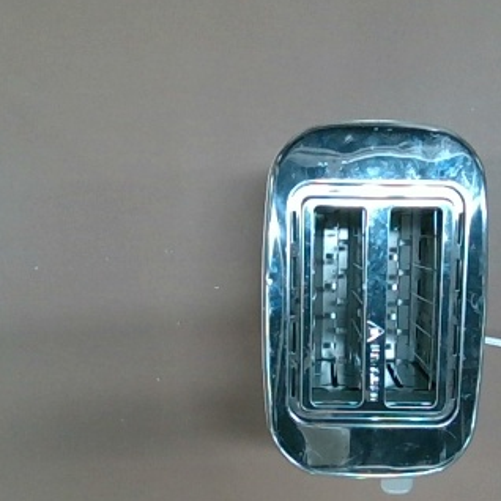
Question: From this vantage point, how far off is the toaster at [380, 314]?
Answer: 41.7 cm

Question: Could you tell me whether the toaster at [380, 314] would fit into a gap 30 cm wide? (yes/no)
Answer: Yes

